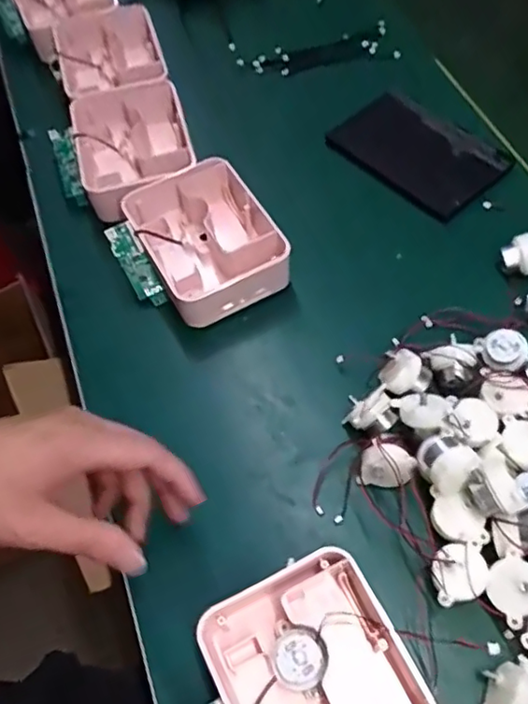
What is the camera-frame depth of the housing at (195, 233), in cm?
49.9
